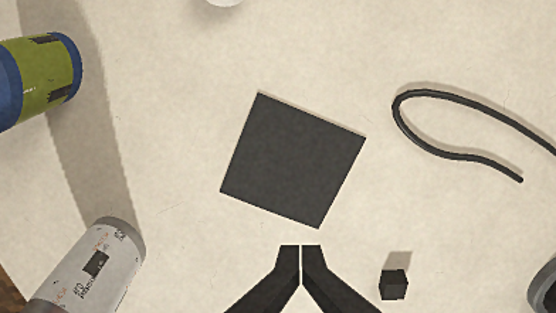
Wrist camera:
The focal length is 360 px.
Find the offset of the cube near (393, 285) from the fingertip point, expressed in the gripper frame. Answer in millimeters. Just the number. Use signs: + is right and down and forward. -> [85, 124, 115]
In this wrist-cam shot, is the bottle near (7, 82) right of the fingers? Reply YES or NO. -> NO
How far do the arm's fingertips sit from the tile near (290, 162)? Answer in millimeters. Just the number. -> 134
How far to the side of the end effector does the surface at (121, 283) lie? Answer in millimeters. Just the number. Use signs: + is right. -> -151
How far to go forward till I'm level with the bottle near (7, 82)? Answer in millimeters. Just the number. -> 44
